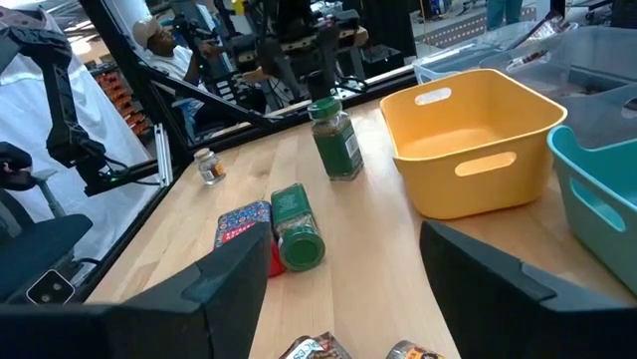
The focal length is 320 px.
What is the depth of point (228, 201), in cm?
53.8
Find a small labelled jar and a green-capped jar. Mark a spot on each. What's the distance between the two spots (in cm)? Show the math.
Small labelled jar: pixel (209, 164), depth: about 61.2 cm
Green-capped jar: pixel (332, 129), depth: about 39.5 cm
Offset across the image: about 22.4 cm
Depth offset = 61.2 - 39.5 = 21.7 cm
Total distance = sqrt(offset across the image^2 + depth offset^2) = sqrt(22.4^2 + 21.7^2) = 31.2 cm
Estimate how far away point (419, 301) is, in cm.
25.3
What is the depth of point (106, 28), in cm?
63.3
